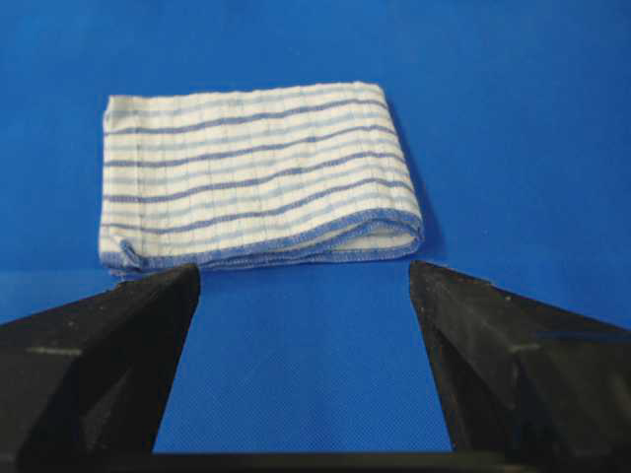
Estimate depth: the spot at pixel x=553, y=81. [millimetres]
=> 440
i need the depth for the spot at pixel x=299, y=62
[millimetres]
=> 453
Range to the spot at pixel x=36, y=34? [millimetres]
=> 472
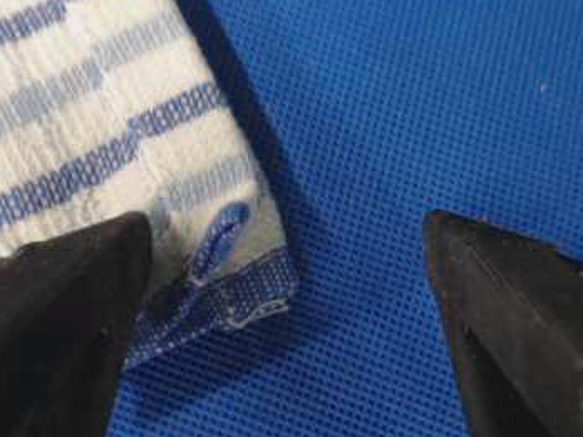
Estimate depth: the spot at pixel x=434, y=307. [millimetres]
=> 179
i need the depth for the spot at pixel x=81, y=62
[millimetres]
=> 182
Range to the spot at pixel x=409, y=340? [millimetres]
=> 178
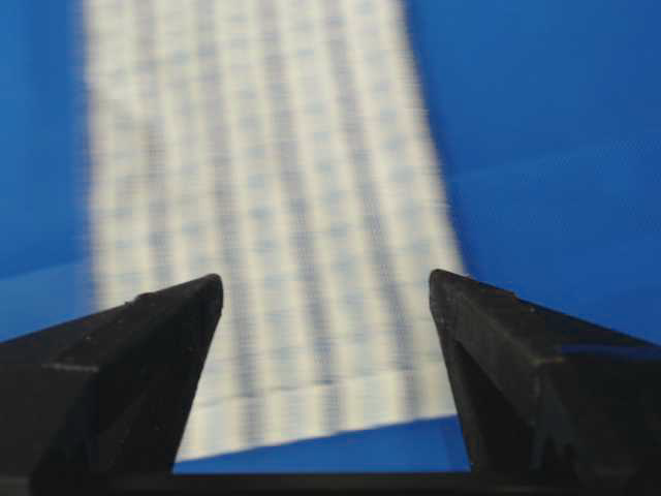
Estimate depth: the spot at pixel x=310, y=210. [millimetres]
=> 247
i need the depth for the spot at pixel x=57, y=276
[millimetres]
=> 254
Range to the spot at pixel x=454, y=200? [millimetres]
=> 240
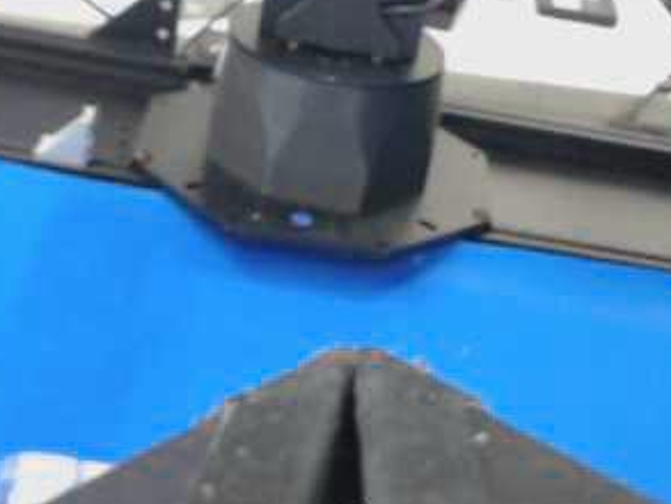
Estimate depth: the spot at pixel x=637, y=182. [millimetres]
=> 978
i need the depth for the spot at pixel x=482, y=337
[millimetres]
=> 759
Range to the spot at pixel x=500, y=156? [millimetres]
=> 975
